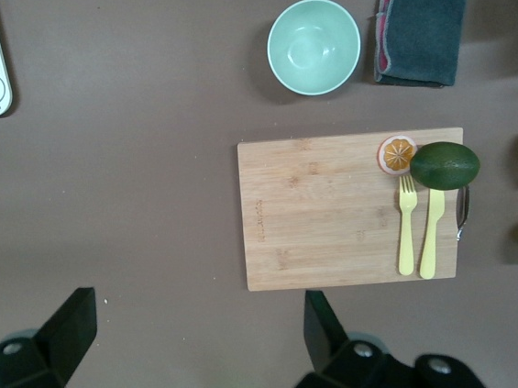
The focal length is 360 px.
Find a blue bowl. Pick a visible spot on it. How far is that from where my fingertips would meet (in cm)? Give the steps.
Where the fingertips would meet: at (203, 298), depth ≈ 16.4 cm
Blue bowl: at (313, 41), depth ≈ 48.8 cm
Forward = object depth - fingertip depth = 48.8 - 16.4 = 32.4 cm
Right of the fingertips ≈ 13.0 cm
Down from the fingertips ≈ -23.6 cm
Total distance = √(forward² + right² + down²) = √(32.4² + 13.0² + (-23.6)²) = 42.1 cm
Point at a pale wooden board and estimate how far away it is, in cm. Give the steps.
Position in the image: (321, 211)
Edge pixels: (349, 135), (360, 283)
Apparent span = √((360 - 349)² + (283 - 135)²) = 148 px
Real span ≈ 23.5 cm
Distance = focal length · real span / apparent span = 360 · 23.5 / 148 = 57.2 cm
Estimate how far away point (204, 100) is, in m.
0.52
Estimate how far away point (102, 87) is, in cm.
52.3
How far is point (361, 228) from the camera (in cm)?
53.9
